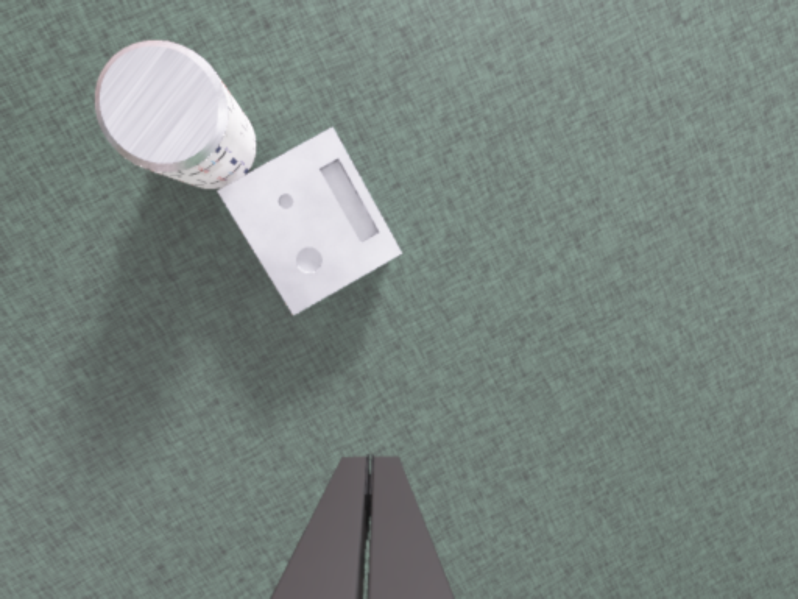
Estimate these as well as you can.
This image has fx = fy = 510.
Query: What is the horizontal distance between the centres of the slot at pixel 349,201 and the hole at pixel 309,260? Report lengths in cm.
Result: About 4.9 centimetres.
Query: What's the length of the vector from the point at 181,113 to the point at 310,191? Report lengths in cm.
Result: About 9.8 centimetres.
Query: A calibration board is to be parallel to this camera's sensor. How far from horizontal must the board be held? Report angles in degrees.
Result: About 11°.
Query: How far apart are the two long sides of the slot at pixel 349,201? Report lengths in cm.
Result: About 1.5 centimetres.
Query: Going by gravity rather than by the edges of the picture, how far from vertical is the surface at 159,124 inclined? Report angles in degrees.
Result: About 90°.
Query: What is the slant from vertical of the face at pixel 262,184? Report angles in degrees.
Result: About 90°.
